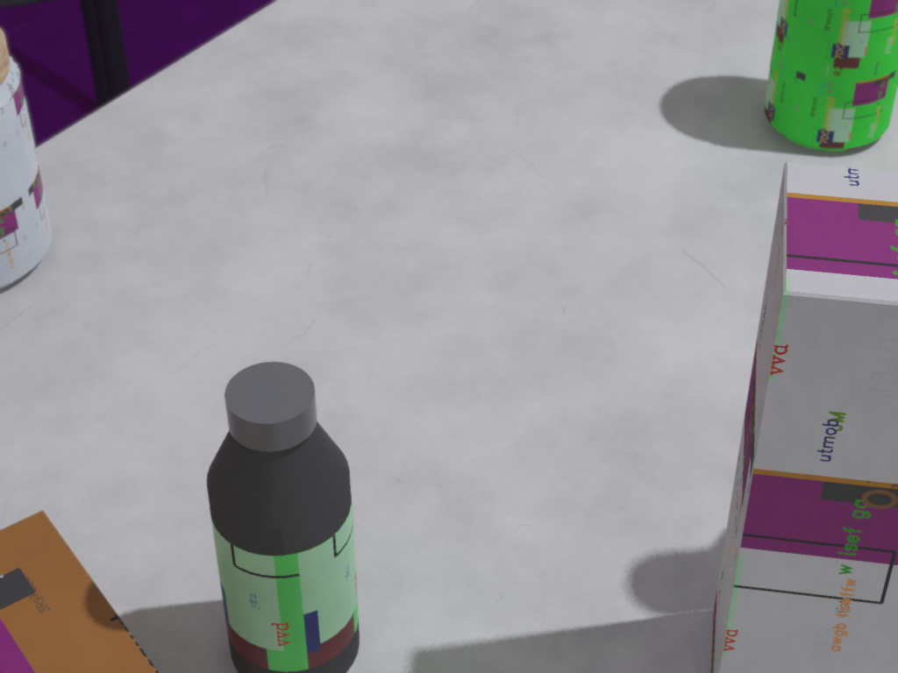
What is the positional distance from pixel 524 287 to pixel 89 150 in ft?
0.831

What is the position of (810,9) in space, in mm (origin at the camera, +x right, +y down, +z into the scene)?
(179, -162, 839)

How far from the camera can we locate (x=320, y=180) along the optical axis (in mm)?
875

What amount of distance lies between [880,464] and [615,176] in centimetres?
38.8

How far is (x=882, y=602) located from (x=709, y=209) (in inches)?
13.36

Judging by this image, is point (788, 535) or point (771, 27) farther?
point (771, 27)

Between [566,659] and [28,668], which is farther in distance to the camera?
[566,659]

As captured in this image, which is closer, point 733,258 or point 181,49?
point 733,258

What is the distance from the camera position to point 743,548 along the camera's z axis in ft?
1.785

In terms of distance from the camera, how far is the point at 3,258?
0.794m

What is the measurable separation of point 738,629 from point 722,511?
0.134 m

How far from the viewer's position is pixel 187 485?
2.341 ft

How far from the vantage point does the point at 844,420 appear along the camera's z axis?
501mm

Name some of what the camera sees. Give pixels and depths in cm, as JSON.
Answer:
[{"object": "bottle", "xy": [283, 528], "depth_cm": 57.1}]

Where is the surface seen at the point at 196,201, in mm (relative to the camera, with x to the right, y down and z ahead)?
(-128, -69, 861)

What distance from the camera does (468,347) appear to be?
778mm

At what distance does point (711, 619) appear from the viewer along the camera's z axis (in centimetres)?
65.9

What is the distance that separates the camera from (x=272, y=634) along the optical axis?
1.998 ft
